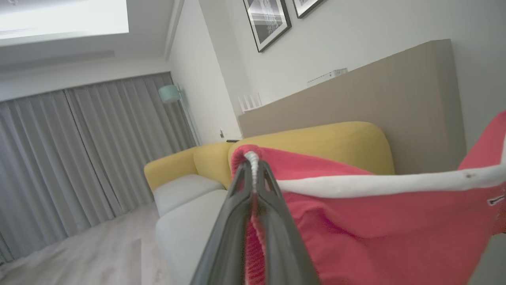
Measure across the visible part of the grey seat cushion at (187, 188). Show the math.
True size ≈ 56.6 cm
Opposite edges: (155, 203), (210, 179)
Apparent size = √((210 - 155)² + (203 - 179)²) = 60 px
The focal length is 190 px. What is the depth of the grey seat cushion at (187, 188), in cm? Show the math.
Distance from the camera = focal length × true size / apparent size = 190 × 56.6 / 60 = 179.2 cm
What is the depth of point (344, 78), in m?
0.91
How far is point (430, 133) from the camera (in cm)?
70.2
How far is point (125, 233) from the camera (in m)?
2.15
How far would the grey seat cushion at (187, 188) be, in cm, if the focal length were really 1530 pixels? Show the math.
Distance from the camera = focal length × true size / apparent size = 1530 × 56.6 / 60 = 1443.3 cm
